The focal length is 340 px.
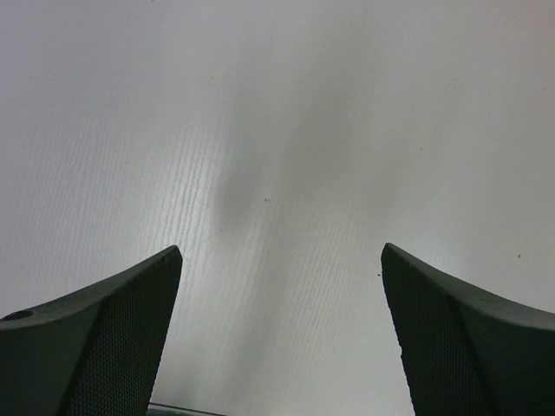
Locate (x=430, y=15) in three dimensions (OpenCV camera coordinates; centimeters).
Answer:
(12.3, -16.2, 28.0)

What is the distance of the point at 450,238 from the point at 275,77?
208 mm

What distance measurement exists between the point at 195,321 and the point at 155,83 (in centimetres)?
19.6

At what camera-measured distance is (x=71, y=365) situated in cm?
7.3

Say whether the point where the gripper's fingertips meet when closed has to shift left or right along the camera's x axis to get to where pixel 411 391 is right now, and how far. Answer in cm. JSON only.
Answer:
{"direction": "right", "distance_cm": 4.5}

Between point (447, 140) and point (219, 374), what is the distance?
28.6 cm

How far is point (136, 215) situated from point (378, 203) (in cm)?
20.2

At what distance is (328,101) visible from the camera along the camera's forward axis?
0.279 metres

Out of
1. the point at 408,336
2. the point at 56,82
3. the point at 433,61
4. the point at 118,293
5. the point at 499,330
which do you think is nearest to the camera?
the point at 499,330

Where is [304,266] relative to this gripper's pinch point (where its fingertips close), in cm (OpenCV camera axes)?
(2.1, 3.1, 14.4)

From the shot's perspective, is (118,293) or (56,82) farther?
(56,82)

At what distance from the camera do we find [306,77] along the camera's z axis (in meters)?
0.275

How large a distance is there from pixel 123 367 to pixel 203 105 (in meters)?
0.216

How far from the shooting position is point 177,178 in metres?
0.273

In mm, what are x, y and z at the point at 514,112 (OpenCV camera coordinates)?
(206, -86, 298)

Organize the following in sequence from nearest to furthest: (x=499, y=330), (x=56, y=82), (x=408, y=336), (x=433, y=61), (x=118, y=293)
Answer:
(x=499, y=330) → (x=118, y=293) → (x=408, y=336) → (x=56, y=82) → (x=433, y=61)

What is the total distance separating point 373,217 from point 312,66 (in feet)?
0.447

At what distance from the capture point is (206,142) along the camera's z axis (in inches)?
10.71

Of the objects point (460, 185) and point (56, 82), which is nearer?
point (56, 82)

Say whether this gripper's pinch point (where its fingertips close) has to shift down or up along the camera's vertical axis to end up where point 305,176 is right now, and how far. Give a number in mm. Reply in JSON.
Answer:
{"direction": "up", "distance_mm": 46}

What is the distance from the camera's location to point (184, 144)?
27.0 centimetres

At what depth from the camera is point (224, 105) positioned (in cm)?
27.0

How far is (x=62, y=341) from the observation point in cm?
7.0

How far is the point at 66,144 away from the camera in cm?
26.0

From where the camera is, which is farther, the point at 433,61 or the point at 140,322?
the point at 433,61

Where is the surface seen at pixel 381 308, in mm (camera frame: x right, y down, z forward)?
(90, 90, 306)

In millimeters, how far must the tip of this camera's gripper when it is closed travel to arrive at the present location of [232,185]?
140
